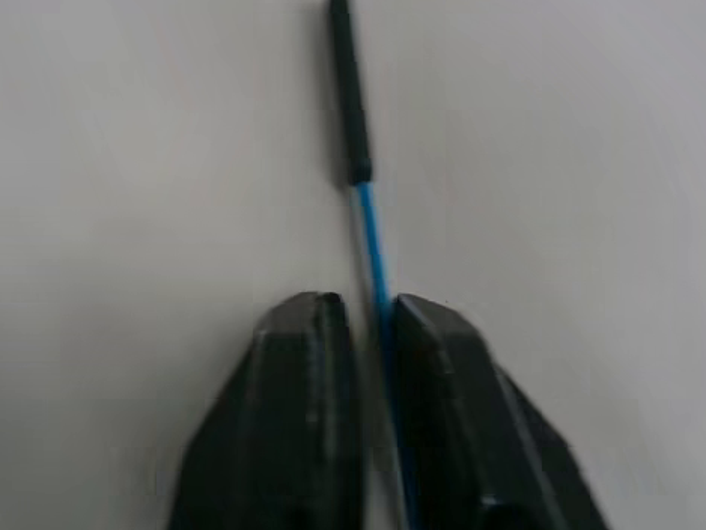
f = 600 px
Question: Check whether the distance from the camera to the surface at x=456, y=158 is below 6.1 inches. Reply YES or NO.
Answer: YES.

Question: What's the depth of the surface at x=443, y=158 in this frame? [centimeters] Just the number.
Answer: 11.1

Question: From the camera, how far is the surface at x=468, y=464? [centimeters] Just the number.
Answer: 6.0

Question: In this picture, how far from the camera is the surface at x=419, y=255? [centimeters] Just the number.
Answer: 10.6

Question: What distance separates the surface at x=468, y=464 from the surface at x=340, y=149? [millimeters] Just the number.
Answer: 66

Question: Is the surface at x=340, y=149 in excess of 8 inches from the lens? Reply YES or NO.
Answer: NO.

